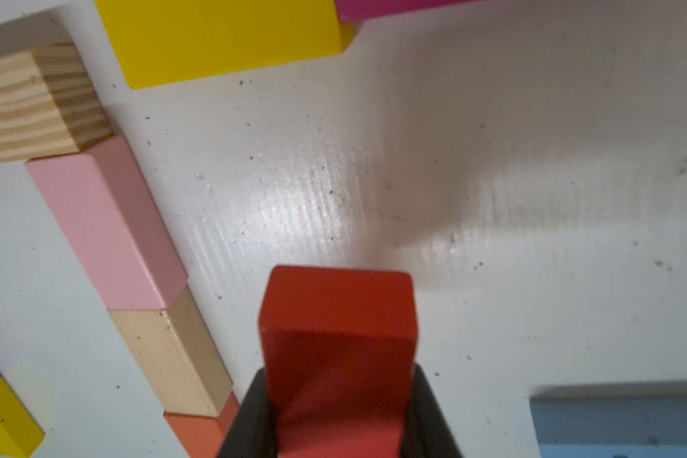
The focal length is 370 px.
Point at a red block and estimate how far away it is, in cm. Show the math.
Pixel: (339, 330)
Opposite edges: (265, 374), (411, 382)
Apparent size = sqrt((411 - 265)^2 + (382 - 374)^2) = 146 px
Physical size ≈ 2.9 cm
Depth = focal length * physical size / apparent size = 370 * 2.9 / 146 = 7.3 cm
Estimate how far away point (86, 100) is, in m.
0.117
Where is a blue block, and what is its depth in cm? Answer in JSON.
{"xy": [662, 448], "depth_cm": 11.4}
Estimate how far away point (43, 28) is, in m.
0.115
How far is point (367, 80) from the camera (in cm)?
10.1
